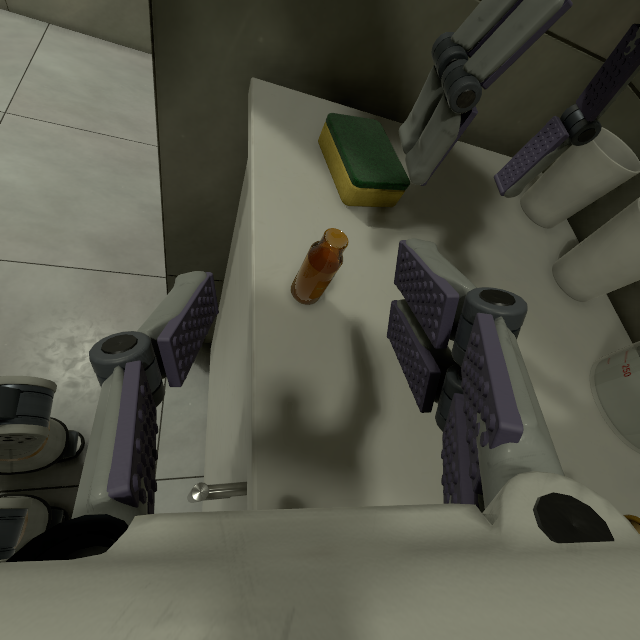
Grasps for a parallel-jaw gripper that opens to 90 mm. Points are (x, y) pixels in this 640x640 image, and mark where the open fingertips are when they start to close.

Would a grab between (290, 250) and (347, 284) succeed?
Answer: Yes

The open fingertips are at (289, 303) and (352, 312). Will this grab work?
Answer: No

